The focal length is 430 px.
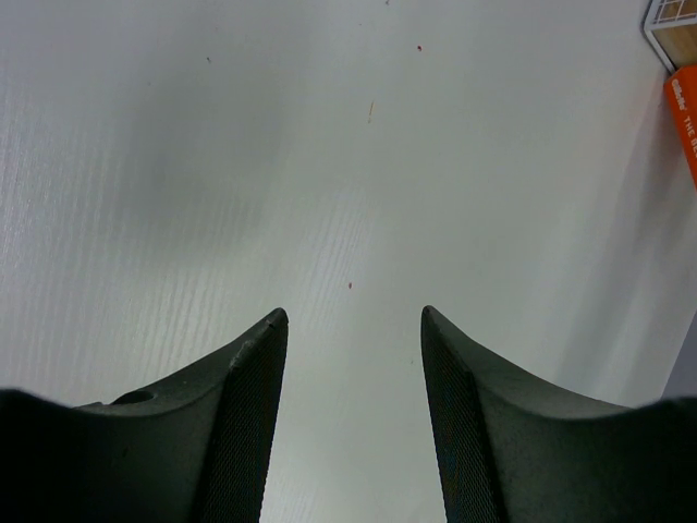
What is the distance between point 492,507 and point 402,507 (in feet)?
0.981

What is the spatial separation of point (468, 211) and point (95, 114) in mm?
217

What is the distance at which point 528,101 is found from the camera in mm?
290

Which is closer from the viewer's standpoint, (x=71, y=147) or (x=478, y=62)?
(x=71, y=147)

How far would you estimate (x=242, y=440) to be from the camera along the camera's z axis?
91 millimetres

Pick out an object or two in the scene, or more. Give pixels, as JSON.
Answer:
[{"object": "orange card", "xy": [685, 114]}]

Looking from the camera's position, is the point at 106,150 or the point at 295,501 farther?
the point at 295,501

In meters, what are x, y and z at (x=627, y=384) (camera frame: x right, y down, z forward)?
(0.326, 0.144, 0.504)

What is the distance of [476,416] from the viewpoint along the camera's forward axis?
3.10 inches

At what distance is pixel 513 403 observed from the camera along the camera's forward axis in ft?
0.223

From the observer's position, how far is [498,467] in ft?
0.221

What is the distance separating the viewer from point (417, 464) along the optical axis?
1.078 ft

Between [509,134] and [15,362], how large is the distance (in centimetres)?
29.8

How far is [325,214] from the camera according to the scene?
229 millimetres

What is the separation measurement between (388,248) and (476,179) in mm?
81

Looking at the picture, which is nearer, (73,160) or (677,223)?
(73,160)

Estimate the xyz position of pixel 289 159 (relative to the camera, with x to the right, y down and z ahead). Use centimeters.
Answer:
(-3.2, -5.1, 21.1)

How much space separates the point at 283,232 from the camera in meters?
0.219
